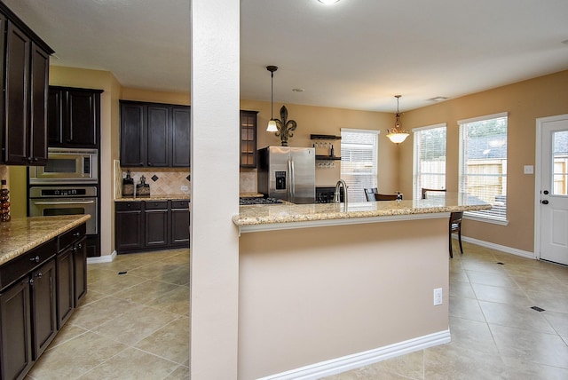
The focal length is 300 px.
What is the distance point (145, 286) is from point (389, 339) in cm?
270

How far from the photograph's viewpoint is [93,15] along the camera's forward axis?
277cm

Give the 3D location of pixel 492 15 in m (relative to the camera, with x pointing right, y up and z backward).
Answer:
(1.90, 1.59, -2.72)

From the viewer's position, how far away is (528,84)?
4.56 meters

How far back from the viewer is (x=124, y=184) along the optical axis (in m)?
4.99

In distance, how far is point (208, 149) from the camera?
58.6 inches

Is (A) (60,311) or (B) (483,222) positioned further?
(B) (483,222)

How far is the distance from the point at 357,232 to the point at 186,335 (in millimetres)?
1632

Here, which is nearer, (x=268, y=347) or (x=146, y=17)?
(x=268, y=347)

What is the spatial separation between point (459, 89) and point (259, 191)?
3.95 meters

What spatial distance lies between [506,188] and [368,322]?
432cm

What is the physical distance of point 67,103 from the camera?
13.3 feet

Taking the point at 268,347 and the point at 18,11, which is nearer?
the point at 268,347

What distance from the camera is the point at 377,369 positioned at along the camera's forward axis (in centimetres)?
200

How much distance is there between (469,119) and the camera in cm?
543

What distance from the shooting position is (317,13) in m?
2.70

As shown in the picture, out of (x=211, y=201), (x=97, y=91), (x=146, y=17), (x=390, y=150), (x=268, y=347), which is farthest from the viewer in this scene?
(x=390, y=150)

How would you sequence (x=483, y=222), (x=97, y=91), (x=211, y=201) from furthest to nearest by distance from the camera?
1. (x=483, y=222)
2. (x=97, y=91)
3. (x=211, y=201)

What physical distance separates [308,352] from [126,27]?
3364 mm

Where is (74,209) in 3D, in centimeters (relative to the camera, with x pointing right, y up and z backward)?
(-290, -26, -412)

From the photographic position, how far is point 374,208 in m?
1.93

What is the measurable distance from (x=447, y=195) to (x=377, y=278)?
137cm

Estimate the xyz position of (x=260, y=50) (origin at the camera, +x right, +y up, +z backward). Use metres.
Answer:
(-0.28, 1.64, -3.48)
